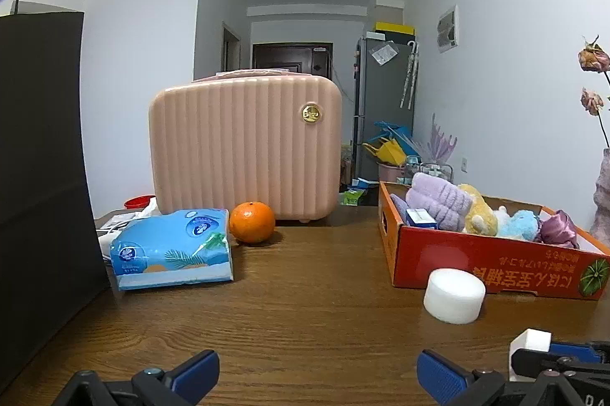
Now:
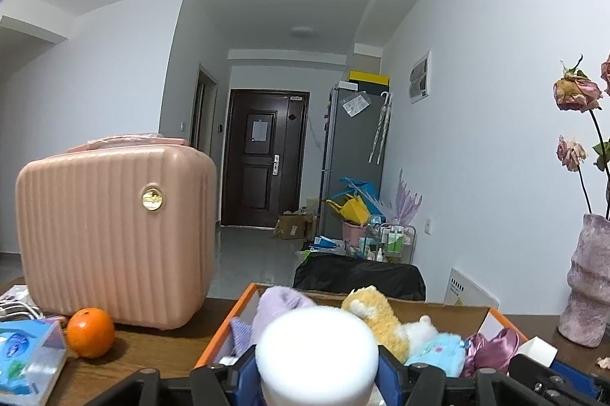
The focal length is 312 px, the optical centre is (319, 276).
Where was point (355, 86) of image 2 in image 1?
[382, 36]
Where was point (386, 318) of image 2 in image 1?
[481, 202]
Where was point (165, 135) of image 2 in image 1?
hidden
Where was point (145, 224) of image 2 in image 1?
[303, 134]
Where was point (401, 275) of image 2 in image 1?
hidden
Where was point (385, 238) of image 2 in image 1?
hidden
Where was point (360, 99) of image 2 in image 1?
[388, 48]
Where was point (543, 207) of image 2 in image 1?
[570, 147]
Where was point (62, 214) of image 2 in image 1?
[213, 128]
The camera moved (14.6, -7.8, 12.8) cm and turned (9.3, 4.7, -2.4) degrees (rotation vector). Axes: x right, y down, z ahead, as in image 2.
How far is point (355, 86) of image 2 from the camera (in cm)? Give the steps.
Same point in image 1: (382, 36)
Lens distortion: too large to triangulate
Depth by eye ≈ 250.5 cm
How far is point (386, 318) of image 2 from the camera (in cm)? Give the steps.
Same point in image 1: (481, 202)
Lens distortion: too large to triangulate
Depth by eye ≈ 33.1 cm
